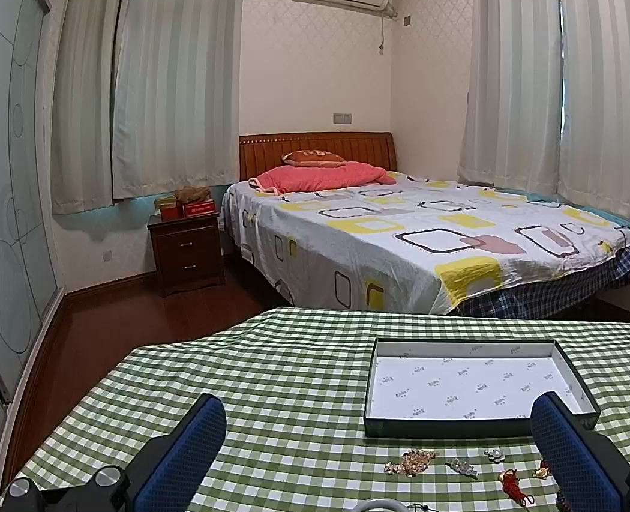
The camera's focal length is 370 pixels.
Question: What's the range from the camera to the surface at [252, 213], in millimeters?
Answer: about 2056 millimeters

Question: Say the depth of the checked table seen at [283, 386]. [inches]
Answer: about 22.0 inches

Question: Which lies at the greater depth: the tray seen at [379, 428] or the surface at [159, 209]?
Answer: the surface at [159, 209]

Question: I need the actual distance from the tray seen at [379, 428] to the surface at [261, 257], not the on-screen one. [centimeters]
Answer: about 155.9 centimeters

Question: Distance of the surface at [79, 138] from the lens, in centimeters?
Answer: about 200.8 centimeters

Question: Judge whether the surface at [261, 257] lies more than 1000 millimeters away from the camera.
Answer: yes

